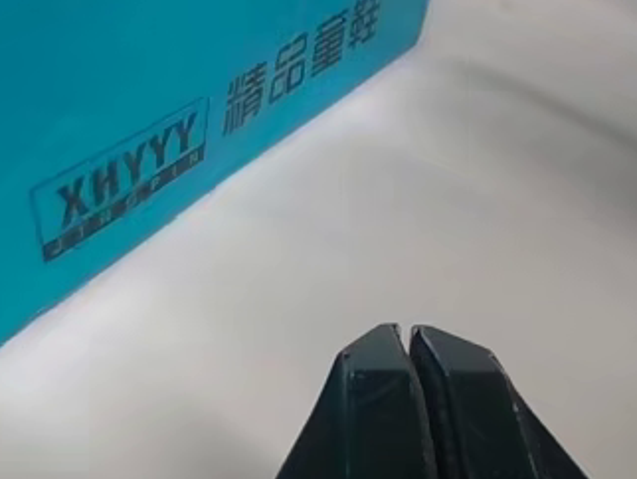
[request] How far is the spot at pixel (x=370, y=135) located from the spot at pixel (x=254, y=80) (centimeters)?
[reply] approx. 5.2 centimeters
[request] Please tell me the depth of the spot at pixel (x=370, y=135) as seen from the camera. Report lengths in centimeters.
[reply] approx. 24.8 centimeters
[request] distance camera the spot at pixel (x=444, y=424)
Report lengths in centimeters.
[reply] approx. 7.2 centimeters
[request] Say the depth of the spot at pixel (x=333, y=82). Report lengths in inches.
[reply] approx. 9.8 inches
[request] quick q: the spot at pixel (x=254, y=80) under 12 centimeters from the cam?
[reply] nope
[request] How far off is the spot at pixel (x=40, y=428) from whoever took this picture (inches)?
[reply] approx. 6.4 inches
